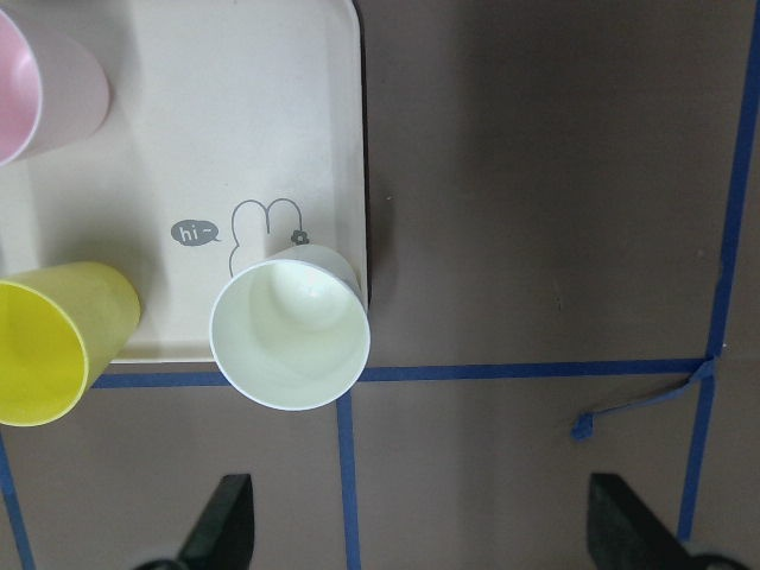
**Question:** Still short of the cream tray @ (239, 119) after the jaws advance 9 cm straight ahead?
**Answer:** yep

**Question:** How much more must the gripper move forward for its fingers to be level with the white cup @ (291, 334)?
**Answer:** 7 in

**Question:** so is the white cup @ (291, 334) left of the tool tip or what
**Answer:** yep

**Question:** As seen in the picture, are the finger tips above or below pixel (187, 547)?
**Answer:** above

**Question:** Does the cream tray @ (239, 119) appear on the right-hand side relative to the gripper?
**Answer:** nope

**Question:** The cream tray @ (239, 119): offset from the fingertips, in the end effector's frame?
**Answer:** left by 4 in / up by 5 in / forward by 7 in

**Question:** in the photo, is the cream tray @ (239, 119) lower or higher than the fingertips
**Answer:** higher

